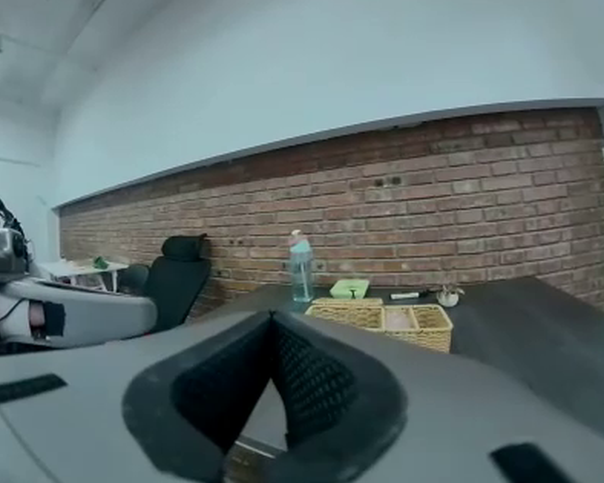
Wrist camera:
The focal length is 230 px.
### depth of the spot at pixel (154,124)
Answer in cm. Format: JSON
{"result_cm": 125.2}

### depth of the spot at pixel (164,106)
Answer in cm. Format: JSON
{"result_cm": 120.1}

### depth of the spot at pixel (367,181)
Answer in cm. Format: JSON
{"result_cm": 97.5}

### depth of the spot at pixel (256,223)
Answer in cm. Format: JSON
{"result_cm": 119.2}

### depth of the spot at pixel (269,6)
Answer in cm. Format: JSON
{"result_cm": 87.6}

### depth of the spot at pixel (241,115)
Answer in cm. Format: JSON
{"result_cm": 100.6}

